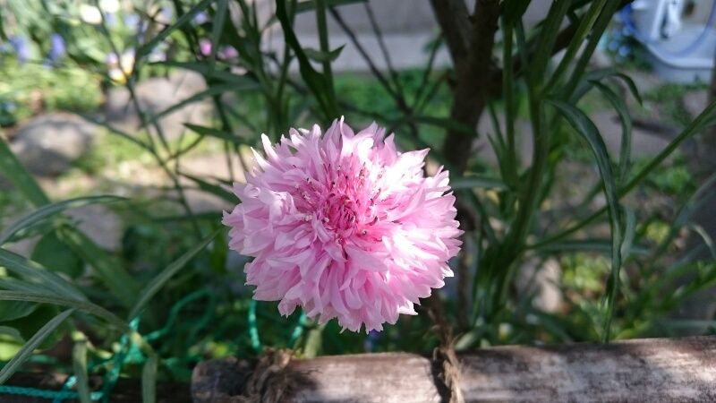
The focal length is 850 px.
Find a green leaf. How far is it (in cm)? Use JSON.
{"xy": [609, 193], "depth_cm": 19.9}
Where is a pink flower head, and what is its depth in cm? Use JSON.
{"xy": [345, 227], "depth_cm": 18.2}
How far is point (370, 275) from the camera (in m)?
0.18
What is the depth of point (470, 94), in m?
0.28
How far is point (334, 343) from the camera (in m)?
0.29
